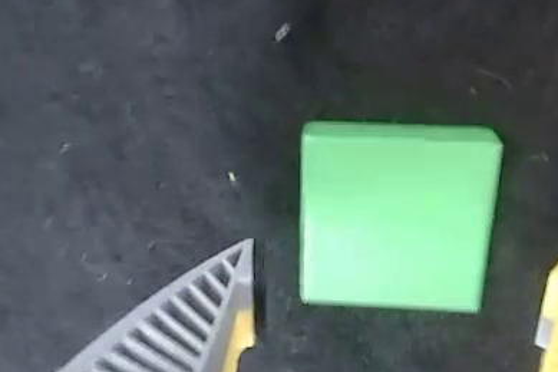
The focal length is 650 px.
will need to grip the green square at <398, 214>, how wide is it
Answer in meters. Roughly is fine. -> 0.04 meters
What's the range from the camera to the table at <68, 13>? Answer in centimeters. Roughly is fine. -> 12 centimeters
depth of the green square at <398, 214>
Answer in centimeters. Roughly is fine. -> 12 centimeters
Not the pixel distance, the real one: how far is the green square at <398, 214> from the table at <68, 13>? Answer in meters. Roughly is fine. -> 0.07 meters
